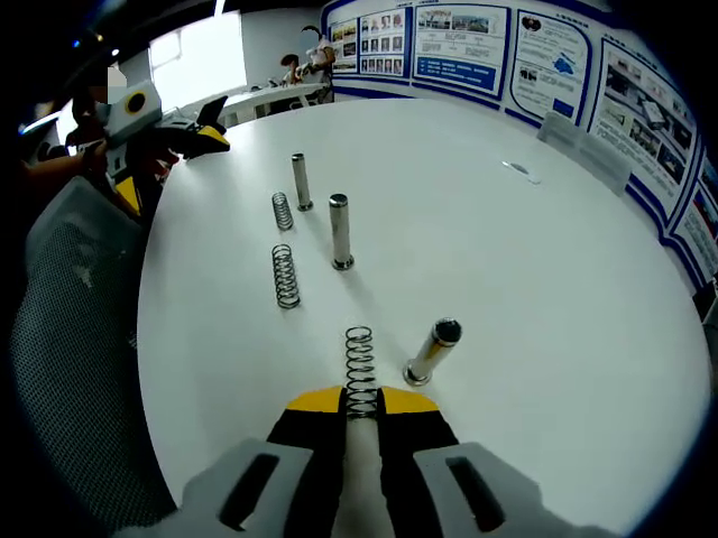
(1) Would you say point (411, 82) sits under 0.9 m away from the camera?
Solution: no
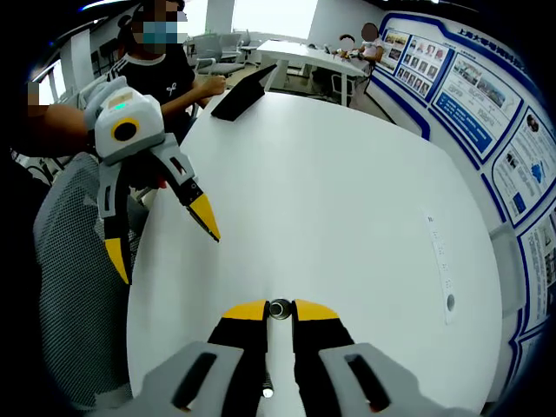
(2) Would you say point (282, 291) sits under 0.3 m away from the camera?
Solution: yes
